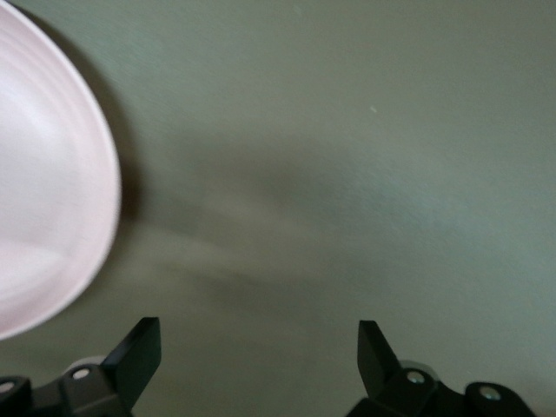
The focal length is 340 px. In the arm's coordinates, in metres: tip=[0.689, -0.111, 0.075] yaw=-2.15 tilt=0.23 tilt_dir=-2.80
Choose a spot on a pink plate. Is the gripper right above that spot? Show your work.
Pink plate: at (58, 161)
Going straight down, the gripper lands at: (246, 276)
Gap right in the picture ≈ -0.104 m
Gap up in the picture ≈ 0.085 m
Picture right, in the arm's axes = (cos(yaw), sin(yaw)) = (cos(-2.15), sin(-2.15)) = (-0.547, -0.837)
Picture up, in the arm's axes = (-sin(yaw), cos(yaw)) = (0.837, -0.547)
Move = gap right × picture right + gap up × picture up = -0.104 × (-0.547, -0.837) + 0.085 × (0.837, -0.547) = (0.128, 0.041) m
Goal = tip + move = (0.689, -0.111) + (0.128, 0.041) = (0.817, -0.070) m
Length of the move = √(0.128² + 0.041²) = 0.134 m
Lined up (within 0.02 m)? 0.134 ≥ 0.02, so no
